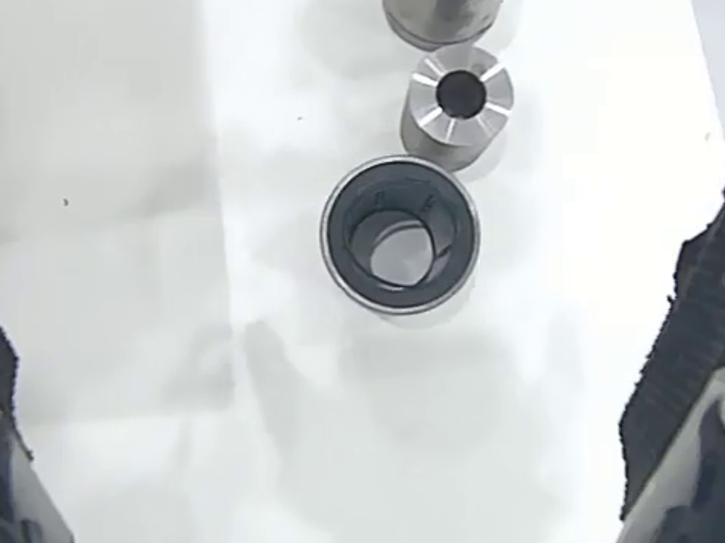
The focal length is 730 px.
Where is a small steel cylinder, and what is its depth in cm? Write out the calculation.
Pixel: (457, 108)
Edge pixels: (407, 85), (505, 125)
Apparent size = √((505 - 407)² + (125 - 85)²) = 106 px
Physical size ≈ 3.8 cm
Distance = focal length · physical size / apparent size = 730 · 3.8 / 106 = 26.2 cm
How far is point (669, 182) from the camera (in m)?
0.30
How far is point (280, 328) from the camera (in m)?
0.30
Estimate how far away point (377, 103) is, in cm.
31.1
